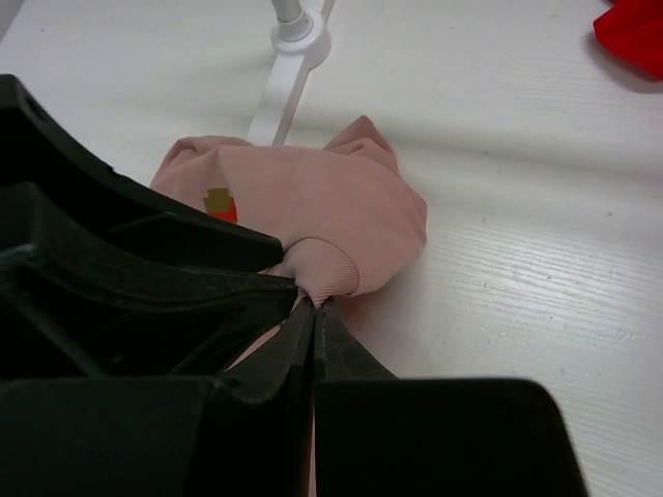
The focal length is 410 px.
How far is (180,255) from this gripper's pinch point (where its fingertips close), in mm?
58

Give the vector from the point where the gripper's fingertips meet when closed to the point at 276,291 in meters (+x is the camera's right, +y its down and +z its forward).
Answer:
(-0.017, -0.004, 0.008)

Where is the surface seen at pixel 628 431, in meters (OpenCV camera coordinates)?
(0.187, 0.114, 0.257)

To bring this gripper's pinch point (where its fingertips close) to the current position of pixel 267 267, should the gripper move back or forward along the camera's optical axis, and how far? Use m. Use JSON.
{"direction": "forward", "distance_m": 0.043}

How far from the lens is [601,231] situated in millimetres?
296

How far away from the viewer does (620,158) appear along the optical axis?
0.307 meters

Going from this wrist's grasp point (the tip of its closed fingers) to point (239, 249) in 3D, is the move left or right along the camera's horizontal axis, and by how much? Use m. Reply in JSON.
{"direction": "left", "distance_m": 0.035}

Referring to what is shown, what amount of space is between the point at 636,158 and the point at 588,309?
0.401 feet

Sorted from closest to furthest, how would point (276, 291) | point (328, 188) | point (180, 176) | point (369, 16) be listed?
point (276, 291) → point (328, 188) → point (180, 176) → point (369, 16)

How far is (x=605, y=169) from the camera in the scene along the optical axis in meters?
0.308

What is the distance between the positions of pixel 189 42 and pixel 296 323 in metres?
0.492

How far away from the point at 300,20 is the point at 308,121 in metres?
0.094

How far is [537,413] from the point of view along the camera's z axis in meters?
0.032

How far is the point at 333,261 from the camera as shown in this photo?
175 millimetres

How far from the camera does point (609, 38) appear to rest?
32.5 centimetres

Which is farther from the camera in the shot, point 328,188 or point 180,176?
point 180,176

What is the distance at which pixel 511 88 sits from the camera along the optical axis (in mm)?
351

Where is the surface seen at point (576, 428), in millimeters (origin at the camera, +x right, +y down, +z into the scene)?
(159, 116, 265)

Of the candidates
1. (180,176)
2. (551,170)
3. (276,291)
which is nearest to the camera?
(276,291)

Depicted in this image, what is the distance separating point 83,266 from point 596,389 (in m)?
0.305

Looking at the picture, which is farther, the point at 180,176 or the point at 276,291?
the point at 180,176

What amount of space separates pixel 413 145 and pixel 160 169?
9.56 inches

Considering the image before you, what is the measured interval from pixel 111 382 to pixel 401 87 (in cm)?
39.5

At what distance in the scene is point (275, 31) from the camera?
0.407 metres

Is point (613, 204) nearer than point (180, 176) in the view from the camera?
Yes

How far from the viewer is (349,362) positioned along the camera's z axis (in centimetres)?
8.6

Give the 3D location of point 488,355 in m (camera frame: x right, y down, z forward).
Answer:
(0.111, 0.075, 0.293)
